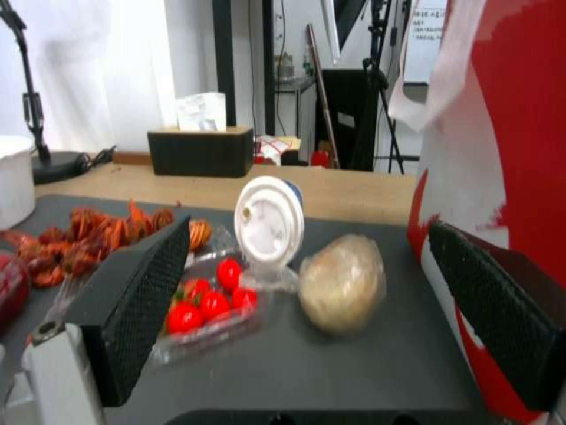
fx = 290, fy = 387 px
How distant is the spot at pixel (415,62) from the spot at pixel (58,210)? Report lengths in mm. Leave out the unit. 2359
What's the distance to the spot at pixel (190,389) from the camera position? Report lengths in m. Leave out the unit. 0.243
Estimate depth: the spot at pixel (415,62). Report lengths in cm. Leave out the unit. 218.7
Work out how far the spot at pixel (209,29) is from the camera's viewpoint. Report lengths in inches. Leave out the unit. 34.3
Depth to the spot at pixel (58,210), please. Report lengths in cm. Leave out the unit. 53.3
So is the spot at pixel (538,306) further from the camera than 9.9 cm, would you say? no
